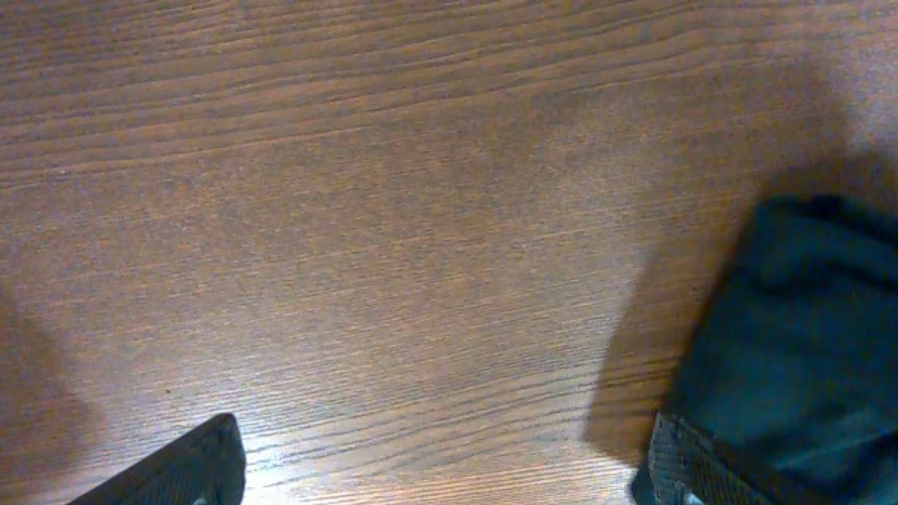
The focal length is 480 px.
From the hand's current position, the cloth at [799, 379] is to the right.
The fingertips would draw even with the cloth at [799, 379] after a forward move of 0.10m.
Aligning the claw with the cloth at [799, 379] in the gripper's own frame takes 0.15m right and 0.06m down.
